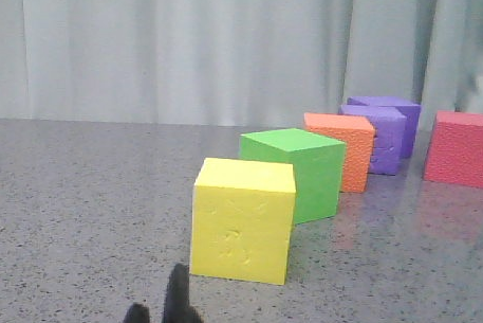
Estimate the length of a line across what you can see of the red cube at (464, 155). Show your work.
True size ≈ 7.4 cm
Edge pixels: (461, 184), (471, 113)
Size in pixels = √((471 − 461)² + (184 − 113)²) = 72 px
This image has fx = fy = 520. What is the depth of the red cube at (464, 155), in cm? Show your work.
Depth = focal length × true size / size in pixels = 520 × 7.4 / 72 = 53.4 cm
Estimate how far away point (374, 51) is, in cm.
69.7
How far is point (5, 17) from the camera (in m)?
0.706
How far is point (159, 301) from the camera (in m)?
0.303
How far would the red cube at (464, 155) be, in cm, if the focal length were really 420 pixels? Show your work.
Depth = focal length × true size / size in pixels = 420 × 7.4 / 72 = 43.2 cm
